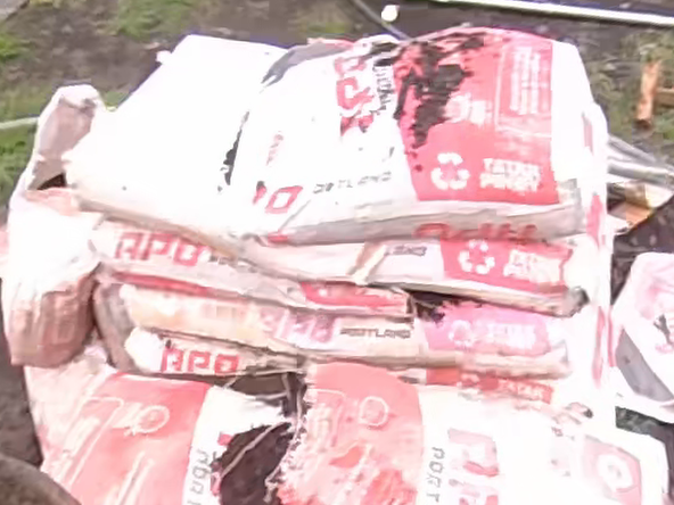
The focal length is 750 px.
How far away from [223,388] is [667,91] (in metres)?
1.59

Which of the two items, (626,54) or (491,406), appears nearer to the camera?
(491,406)

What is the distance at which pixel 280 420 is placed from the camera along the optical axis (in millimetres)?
1088

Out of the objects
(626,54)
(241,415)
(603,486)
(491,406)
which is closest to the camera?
(603,486)

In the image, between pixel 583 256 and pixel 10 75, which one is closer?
pixel 583 256

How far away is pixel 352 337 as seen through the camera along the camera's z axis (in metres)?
1.04

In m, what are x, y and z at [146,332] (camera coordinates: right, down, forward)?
(-0.289, 0.121, 1.187)

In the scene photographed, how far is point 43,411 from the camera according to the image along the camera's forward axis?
1532 mm

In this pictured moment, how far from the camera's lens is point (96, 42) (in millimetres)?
2628

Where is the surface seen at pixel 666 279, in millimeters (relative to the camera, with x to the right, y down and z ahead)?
(751, 63, 1662)

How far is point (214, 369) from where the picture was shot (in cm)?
117.1

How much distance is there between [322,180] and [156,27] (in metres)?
2.04

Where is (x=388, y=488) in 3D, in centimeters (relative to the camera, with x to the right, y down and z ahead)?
(6.2, 27.7, 90.2)

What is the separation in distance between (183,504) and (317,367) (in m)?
0.24

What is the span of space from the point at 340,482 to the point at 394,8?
202.6 cm

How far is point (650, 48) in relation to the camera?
86.51 inches

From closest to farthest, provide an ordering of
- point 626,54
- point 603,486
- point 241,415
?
point 603,486 < point 241,415 < point 626,54

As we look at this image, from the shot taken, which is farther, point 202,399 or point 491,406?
point 202,399

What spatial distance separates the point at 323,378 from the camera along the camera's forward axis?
104.7 cm

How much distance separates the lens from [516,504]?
0.85 metres

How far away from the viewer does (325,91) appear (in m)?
1.02

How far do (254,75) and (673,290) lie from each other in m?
1.09

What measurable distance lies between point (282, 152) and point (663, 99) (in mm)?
1553
